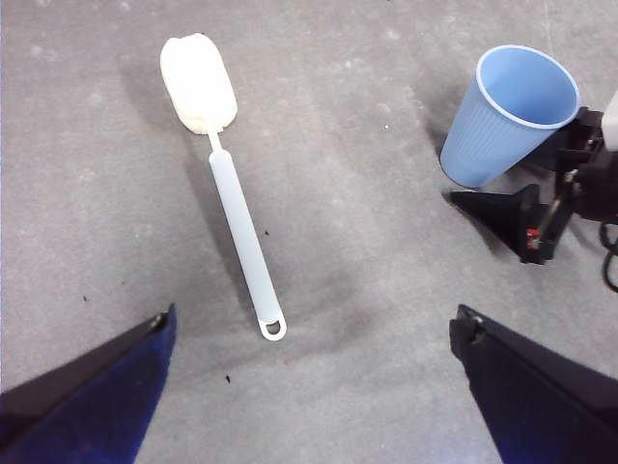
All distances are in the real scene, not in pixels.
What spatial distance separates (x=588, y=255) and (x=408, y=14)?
1.110 feet

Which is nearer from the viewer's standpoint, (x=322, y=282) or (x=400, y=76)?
(x=322, y=282)

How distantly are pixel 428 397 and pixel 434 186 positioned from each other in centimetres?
19.3

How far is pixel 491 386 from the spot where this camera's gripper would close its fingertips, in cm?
5.3

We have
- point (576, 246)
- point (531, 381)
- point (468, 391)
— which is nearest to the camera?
point (531, 381)

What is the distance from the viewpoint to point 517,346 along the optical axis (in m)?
0.090

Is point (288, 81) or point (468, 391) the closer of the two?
point (468, 391)

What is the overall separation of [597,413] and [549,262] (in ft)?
1.210

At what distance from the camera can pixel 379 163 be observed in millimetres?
424

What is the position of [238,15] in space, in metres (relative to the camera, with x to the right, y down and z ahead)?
(-0.087, -0.241, 0.489)

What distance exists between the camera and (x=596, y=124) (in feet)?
1.052

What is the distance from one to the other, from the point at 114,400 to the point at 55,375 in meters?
0.012

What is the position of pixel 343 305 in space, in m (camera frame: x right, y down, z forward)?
(0.022, 0.059, 0.353)

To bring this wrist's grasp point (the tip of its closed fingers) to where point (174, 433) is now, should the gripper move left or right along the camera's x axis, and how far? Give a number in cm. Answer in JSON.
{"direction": "left", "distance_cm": 1.7}

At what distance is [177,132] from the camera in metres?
0.410

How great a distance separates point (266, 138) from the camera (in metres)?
0.421

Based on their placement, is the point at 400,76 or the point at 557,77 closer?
the point at 557,77

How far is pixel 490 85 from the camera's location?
0.365 meters

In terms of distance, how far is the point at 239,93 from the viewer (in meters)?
0.442

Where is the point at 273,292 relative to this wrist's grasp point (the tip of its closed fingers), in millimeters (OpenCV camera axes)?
(-33, 20, 212)

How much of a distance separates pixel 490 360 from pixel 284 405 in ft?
0.159

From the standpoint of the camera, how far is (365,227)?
1.277 ft

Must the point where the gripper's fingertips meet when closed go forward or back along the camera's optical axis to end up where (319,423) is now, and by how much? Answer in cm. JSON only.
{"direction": "forward", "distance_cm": 17.5}

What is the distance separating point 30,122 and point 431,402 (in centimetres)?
41.4

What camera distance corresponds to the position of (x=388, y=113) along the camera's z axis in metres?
0.455

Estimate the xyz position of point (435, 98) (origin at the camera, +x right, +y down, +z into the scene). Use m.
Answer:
(0.128, -0.145, 0.474)

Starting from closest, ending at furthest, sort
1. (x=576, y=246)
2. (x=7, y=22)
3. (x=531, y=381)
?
(x=531, y=381)
(x=576, y=246)
(x=7, y=22)
